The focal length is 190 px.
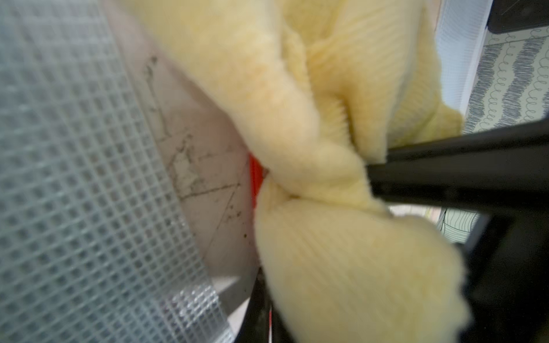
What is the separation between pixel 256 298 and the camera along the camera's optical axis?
0.07 meters

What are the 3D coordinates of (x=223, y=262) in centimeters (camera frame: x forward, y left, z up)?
(7.7, 2.0, -3.3)

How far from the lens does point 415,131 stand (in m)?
0.07

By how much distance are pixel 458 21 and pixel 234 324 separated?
1.104 feet

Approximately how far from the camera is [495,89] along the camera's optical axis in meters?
0.44

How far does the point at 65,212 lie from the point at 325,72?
0.07 meters

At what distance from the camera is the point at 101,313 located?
2.08 inches

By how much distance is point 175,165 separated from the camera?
2.22 inches

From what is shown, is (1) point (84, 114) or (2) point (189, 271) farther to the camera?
(2) point (189, 271)

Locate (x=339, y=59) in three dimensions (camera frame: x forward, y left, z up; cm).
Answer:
(4.8, -1.6, 2.6)

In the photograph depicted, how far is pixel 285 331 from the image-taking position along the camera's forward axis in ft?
0.20

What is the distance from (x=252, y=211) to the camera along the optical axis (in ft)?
0.27

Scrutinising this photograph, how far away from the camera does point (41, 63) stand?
0.04 m

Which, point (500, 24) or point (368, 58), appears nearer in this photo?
point (368, 58)

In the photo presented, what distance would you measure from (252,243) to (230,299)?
2.4cm

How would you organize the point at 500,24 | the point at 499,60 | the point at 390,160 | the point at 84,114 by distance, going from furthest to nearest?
the point at 499,60, the point at 500,24, the point at 390,160, the point at 84,114

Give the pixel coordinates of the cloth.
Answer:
(327, 253)

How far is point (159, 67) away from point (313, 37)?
0.04m
